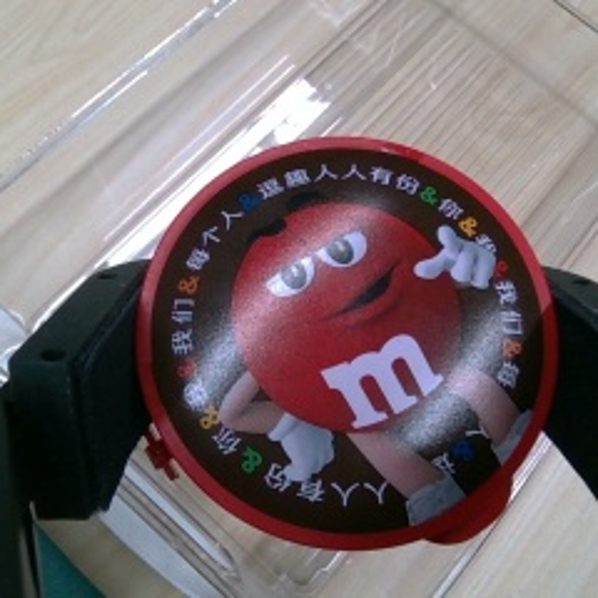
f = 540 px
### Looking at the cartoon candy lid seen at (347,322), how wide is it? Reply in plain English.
The cartoon candy lid seen at (347,322) has a width of 6.2 centimetres.

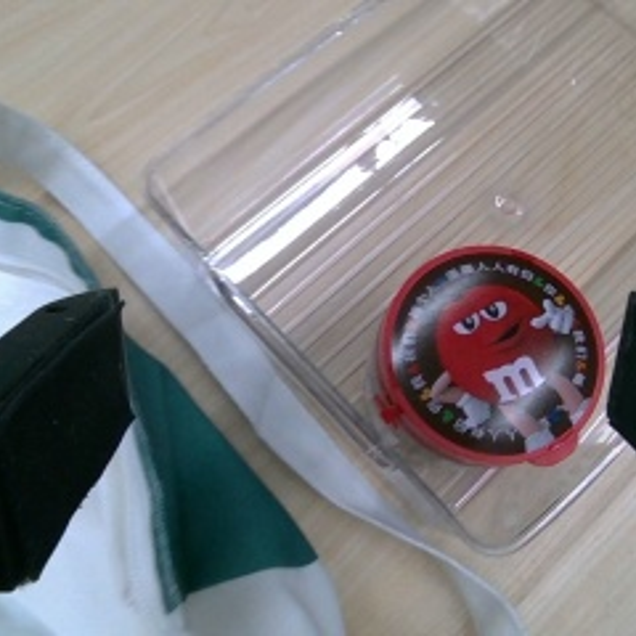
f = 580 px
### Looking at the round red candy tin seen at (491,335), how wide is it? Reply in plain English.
The round red candy tin seen at (491,335) has a width of 6.5 centimetres.

